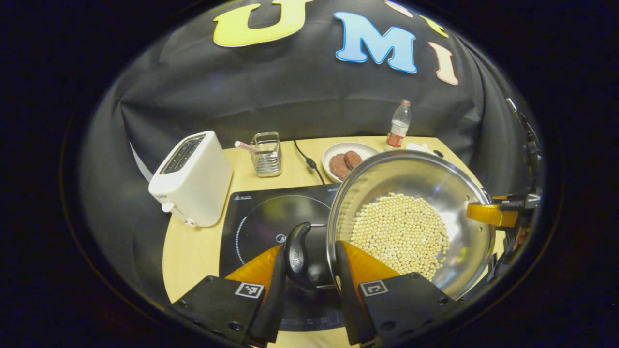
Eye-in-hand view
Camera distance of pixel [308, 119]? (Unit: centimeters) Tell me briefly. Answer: The range from the camera to pixel [308, 119] is 52.1 cm.
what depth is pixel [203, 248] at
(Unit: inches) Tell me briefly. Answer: The z-distance from the camera to pixel [203, 248] is 10.8 in.
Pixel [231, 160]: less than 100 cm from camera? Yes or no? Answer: Yes.
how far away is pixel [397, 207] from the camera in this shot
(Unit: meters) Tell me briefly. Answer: In camera coordinates, pixel [397, 207] has a depth of 0.206 m.
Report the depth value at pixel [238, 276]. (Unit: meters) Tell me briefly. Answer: Pixel [238, 276] lies at roughly 0.075 m from the camera.
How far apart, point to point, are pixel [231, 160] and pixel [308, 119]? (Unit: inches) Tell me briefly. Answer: The distance of pixel [231, 160] from pixel [308, 119] is about 12.9 in.
